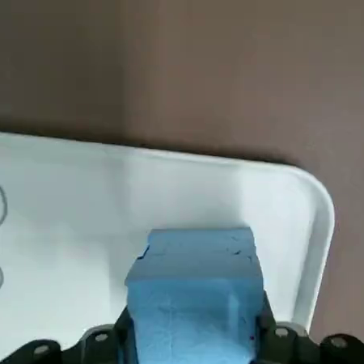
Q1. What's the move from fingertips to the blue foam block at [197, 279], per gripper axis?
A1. 0.0 inches to the left, then 0.9 inches up, then 1.0 inches back

